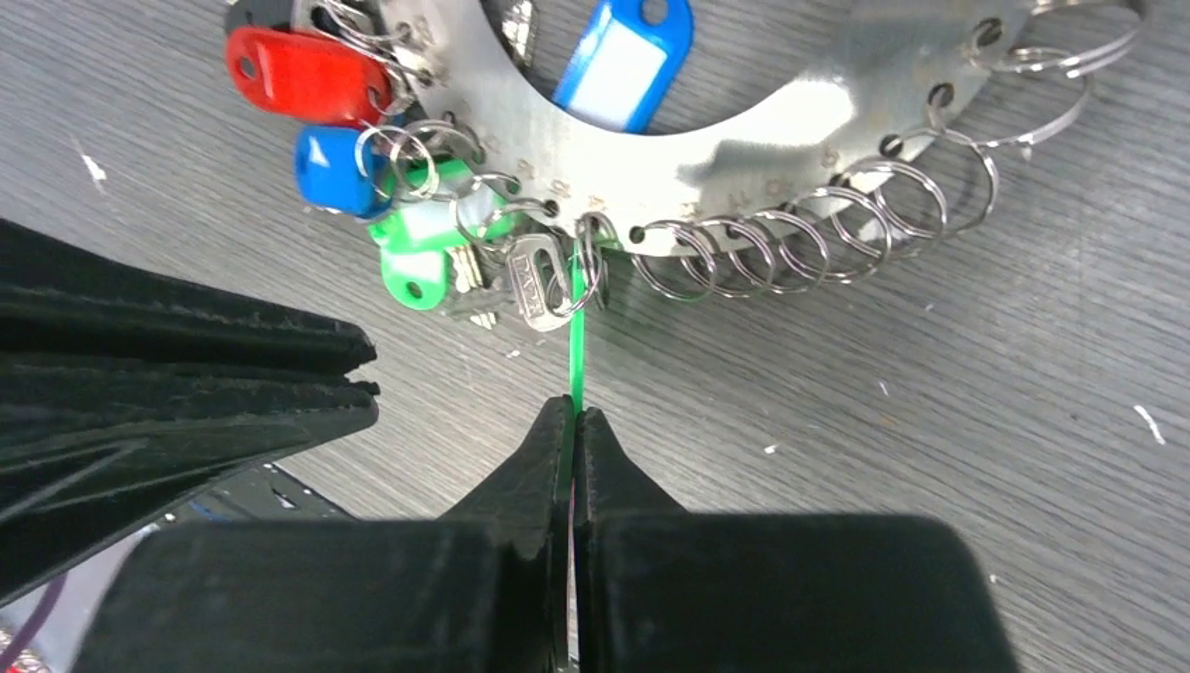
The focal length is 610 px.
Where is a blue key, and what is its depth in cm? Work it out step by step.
Position in the image: (336, 188)
Endpoints: (343, 128), (343, 211)
Apparent span = 211 - 128 = 83 px
Physical span ≈ 2.2 cm
Distance from the camera = focal length · physical span / apparent span = 610 · 2.2 / 83 = 16.2 cm
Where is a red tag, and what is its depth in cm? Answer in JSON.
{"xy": [303, 76], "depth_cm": 16.0}
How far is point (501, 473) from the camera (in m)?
0.10
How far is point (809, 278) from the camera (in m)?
0.14
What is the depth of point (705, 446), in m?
0.17
